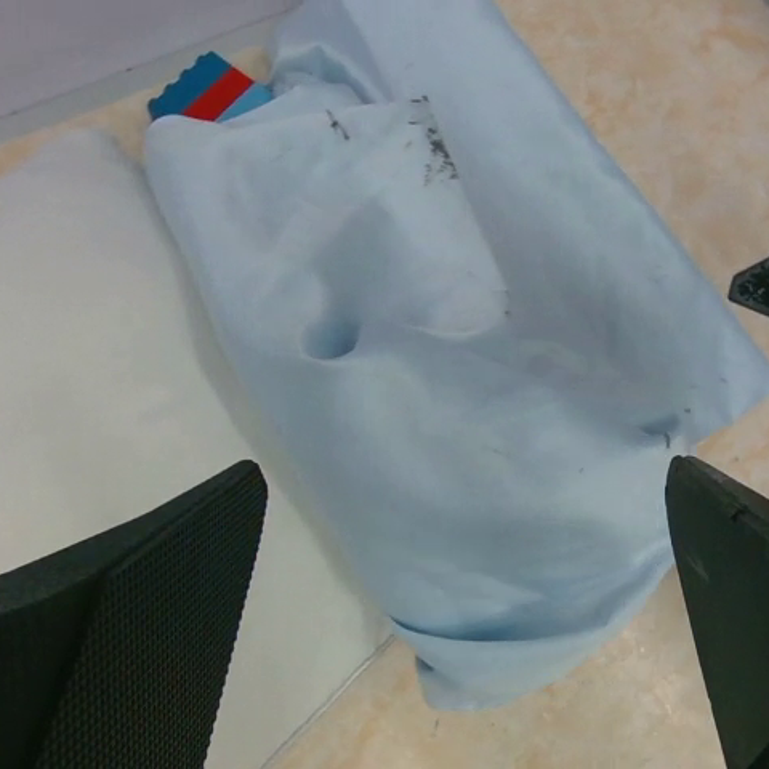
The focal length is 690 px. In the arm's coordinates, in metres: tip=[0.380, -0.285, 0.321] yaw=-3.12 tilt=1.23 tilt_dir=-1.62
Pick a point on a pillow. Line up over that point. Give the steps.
Pillow: pixel (7, 399)
Where the gripper would land: (406, 546)
Gap right in the picture ≈ -0.141 m
Gap up in the picture ≈ 0.043 m
Picture right, in the arm's axes = (cos(yaw), sin(yaw)) = (cos(-3.12), sin(-3.12)) = (-1.000, -0.022)
Picture up, in the arm's axes = (-sin(yaw), cos(yaw)) = (0.022, -1.000)
Move = gap right × picture right + gap up × picture up = -0.141 × (-1.000, -0.022) + 0.043 × (0.022, -1.000) = (0.142, -0.040) m
New position = tip + move = (0.380, -0.285) + (0.142, -0.040) = (0.522, -0.325) m
Distance to move = √(0.142² + (-0.040)²) = 0.148 m
Lined up before moving (within 0.02 m)? 0.148 ≥ 0.02, so no
